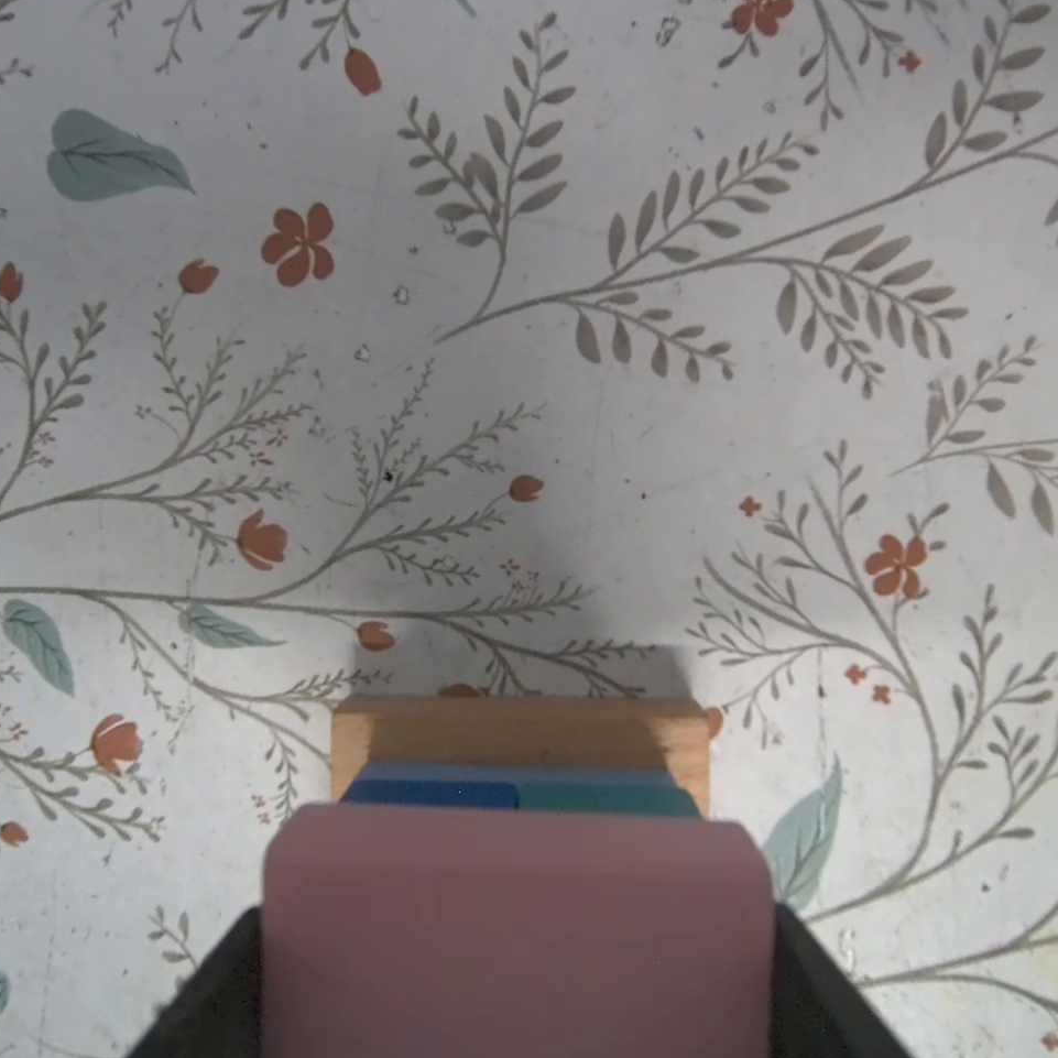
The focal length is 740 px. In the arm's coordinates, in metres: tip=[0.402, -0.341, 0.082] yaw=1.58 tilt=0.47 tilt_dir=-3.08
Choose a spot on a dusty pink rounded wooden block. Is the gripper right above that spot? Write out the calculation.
Dusty pink rounded wooden block: at (513, 993)
Spot straight below the gripper: (506, 955)
Gap right in the picture ≈ 0.001 m
Gap up in the picture ≈ 0.000 m
Picture right, in the arm's axes = (cos(yaw), sin(yaw)) = (cos(1.58), sin(1.58)) = (-0.009, 1.000)
Picture up, in the arm's axes = (-sin(yaw), cos(yaw)) = (-1.000, -0.009)
Move = gap right × picture right + gap up × picture up = 0.001 × (-0.009, 1.000) + 0.000 × (-1.000, -0.009) = (0.000, 0.001) m
Target = tip + move = (0.402, -0.341) + (0.000, 0.001) = (0.402, -0.340) m
Distance to move = √(0.000² + 0.001²) = 0.001 m
Lined up (within 0.02 m)? 0.001 < 0.02, so yes
